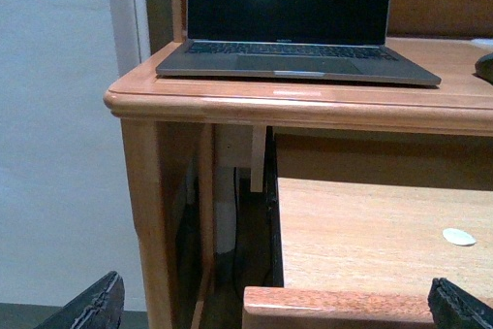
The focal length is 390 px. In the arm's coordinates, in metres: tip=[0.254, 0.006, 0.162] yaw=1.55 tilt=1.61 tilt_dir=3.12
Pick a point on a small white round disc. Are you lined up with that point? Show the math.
Small white round disc: pixel (460, 237)
Where the gripper would land if lowered vertically: below the picture
Gap right in the picture ≈ 0.172 m
Gap up in the picture ≈ 0.187 m
Picture right, in the arm's axes = (cos(yaw), sin(yaw)) = (cos(1.55), sin(1.55)) = (0.021, 1.000)
Picture up, in the arm's axes = (-sin(yaw), cos(yaw)) = (-1.000, 0.021)
Move = gap right * picture right + gap up * picture up = 0.172 * (0.021, 1.000) + 0.187 * (-1.000, 0.021) = (-0.183, 0.176) m
Target = tip + move = (0.254, 0.006) + (-0.183, 0.176) = (0.071, 0.182) m
Length of the move = sqrt((-0.183)^2 + 0.176^2) = 0.254 m
Lined up (within 0.02 m)? 0.254 >= 0.02, so no
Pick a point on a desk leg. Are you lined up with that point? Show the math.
Desk leg: pixel (157, 262)
Where the gripper would land if lowered vertically: below the picture
Gap right in the picture ≈ -0.103 m
Gap up in the picture ≈ 0.301 m
Picture right, in the arm's axes = (cos(yaw), sin(yaw)) = (cos(1.55), sin(1.55)) = (0.021, 1.000)
Picture up, in the arm's axes = (-sin(yaw), cos(yaw)) = (-1.000, 0.021)
Move = gap right * picture right + gap up * picture up = -0.103 * (0.021, 1.000) + 0.301 * (-1.000, 0.021) = (-0.303, -0.097) m
Target = tip + move = (0.254, 0.006) + (-0.303, -0.097) = (-0.049, -0.091) m
Length of the move = sqrt((-0.303)^2 + (-0.097)^2) = 0.318 m
Lined up (within 0.02 m)? 0.318 >= 0.02, so no
